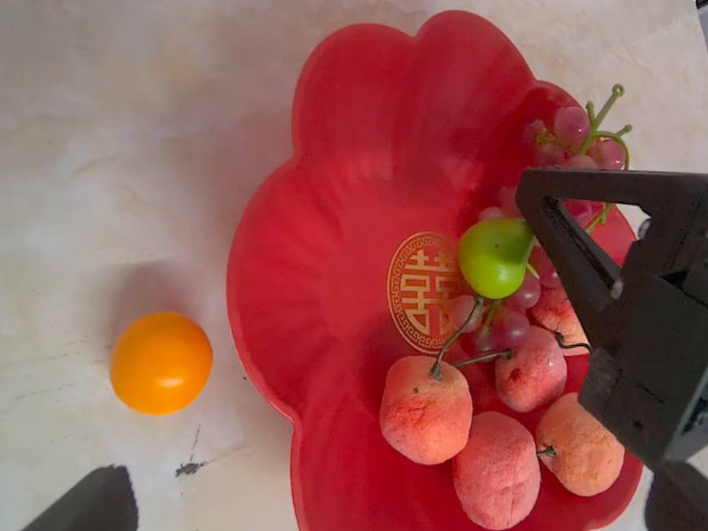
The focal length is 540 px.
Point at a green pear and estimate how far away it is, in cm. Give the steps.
Pixel: (494, 258)
Endpoints: (487, 298), (501, 219)
Size in pixels = √((501 - 487)² + (298 - 219)²) = 80 px
Actual size ≈ 3.3 cm
Distance = focal length × actual size / size in pixels = 540 × 3.3 / 80 = 22.3 cm
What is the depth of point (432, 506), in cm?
23.5
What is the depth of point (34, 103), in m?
0.199
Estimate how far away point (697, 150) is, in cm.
51.7
